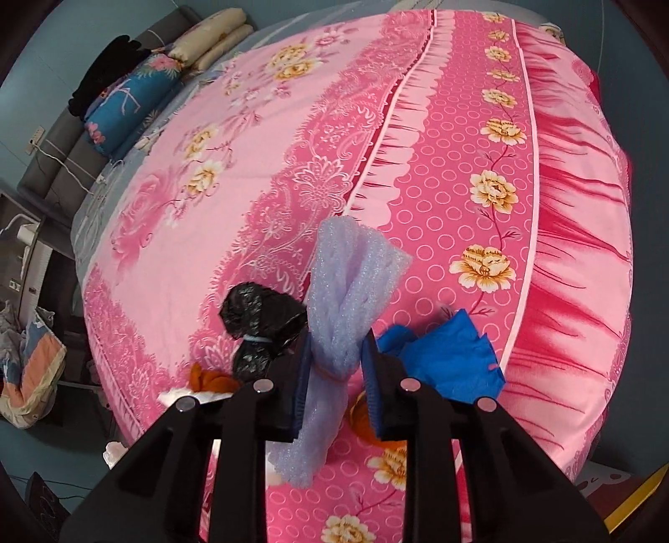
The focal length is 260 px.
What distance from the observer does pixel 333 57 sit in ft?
1.324

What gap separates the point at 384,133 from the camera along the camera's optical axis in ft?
0.895

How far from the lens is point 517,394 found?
0.464 ft

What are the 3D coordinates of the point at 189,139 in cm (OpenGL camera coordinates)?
(-36.7, 33.0, -50.6)

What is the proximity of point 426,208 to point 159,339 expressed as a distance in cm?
38.1

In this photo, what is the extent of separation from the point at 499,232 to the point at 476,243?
0.025 metres

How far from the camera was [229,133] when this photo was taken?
1.397ft

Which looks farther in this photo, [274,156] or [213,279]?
[274,156]

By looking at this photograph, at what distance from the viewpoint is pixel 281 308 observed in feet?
0.698

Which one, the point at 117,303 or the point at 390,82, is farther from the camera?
the point at 117,303

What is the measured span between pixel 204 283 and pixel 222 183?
6.73 inches

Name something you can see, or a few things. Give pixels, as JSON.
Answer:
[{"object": "orange peel", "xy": [362, 418]}]

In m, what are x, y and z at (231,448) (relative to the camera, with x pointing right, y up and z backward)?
(-0.027, -0.046, -0.051)

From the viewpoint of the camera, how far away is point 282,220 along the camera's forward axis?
0.287 metres

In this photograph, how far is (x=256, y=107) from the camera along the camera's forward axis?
0.427 m

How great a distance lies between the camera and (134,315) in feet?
1.127

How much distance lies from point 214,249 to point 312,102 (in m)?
0.277

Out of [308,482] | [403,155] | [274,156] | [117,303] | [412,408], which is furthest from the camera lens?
[117,303]
